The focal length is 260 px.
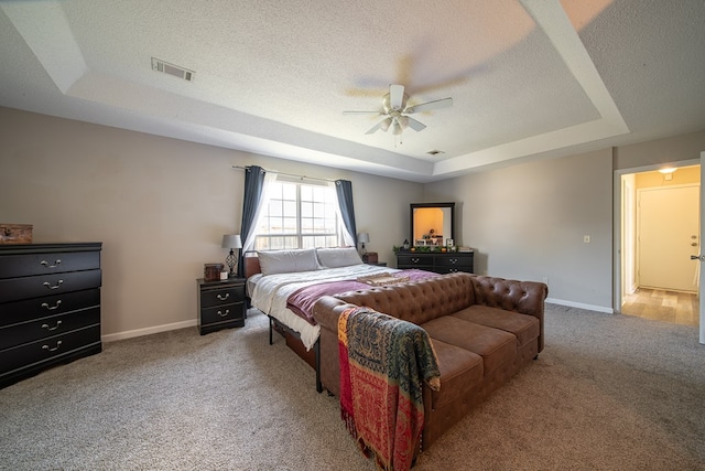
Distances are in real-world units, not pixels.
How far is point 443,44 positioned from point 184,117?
2.76m

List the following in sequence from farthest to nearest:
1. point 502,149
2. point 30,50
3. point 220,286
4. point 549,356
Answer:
point 502,149 → point 220,286 → point 549,356 → point 30,50

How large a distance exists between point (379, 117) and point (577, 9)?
208cm

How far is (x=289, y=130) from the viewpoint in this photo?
12.0 ft

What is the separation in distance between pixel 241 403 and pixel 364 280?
1757 mm

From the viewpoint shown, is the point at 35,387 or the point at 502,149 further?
the point at 502,149

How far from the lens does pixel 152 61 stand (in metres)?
2.26

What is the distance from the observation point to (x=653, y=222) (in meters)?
5.24

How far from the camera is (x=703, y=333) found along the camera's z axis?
2875mm

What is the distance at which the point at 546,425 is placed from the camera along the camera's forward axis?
5.67 ft

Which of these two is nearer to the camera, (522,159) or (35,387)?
(35,387)

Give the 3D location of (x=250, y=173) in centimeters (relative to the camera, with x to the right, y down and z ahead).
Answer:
(-161, -97, 405)

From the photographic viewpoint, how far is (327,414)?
73.6 inches

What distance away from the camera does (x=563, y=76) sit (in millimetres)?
2441

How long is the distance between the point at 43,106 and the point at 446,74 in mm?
4053

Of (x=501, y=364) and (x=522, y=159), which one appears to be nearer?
(x=501, y=364)

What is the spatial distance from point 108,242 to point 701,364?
6406 millimetres

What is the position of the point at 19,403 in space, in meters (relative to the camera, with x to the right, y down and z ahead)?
(-2.56, 1.29, 1.97)

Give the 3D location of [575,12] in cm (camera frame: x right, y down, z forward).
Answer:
(137, -137, 158)

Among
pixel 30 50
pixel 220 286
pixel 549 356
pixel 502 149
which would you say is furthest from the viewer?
pixel 502 149

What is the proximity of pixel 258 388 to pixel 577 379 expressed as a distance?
276 centimetres

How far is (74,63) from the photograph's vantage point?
222cm

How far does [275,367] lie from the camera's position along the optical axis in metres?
2.52
